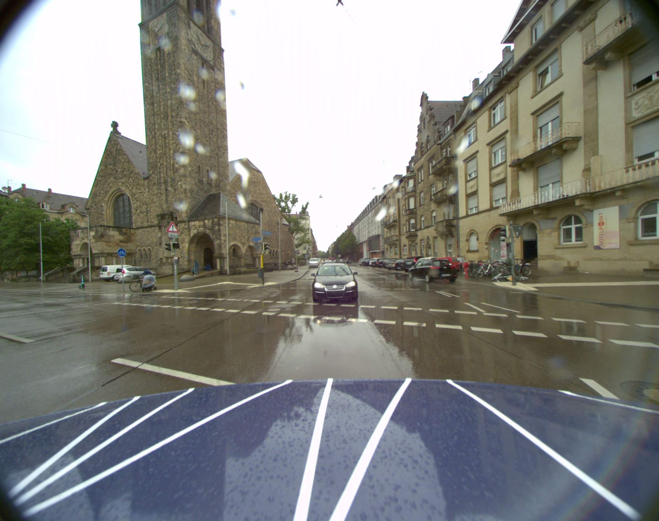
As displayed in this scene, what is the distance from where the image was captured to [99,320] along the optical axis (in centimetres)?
746

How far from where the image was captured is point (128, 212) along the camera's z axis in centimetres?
3342

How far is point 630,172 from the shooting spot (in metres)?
11.2

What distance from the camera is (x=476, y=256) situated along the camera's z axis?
23.2m

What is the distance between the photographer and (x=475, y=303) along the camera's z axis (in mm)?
23725

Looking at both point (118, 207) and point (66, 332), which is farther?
point (118, 207)

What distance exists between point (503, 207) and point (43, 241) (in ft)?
172

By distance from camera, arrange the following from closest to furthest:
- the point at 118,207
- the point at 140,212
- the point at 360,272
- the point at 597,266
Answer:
the point at 597,266 < the point at 360,272 < the point at 140,212 < the point at 118,207

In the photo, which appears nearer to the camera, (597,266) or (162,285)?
(597,266)

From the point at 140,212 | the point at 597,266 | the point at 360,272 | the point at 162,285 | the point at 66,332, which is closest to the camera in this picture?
the point at 66,332

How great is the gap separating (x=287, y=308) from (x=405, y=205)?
35.7 m

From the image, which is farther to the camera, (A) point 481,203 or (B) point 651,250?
(A) point 481,203

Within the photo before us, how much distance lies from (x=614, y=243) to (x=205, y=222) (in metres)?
33.0

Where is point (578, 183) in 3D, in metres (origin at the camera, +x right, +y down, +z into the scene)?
(13.93, -4.46, 13.02)

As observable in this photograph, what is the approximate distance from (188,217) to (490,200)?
32609 mm

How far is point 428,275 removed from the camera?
45.7ft

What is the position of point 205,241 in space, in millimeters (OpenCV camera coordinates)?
(-16242, -2755, 29889)

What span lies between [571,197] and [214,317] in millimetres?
20655

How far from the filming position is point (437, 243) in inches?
1234

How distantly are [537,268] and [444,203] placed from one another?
46.6ft

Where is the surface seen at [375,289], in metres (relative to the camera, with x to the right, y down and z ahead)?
(2.48, 1.43, 12.73)

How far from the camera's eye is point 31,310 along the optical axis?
10026mm

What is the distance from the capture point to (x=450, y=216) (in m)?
27.9
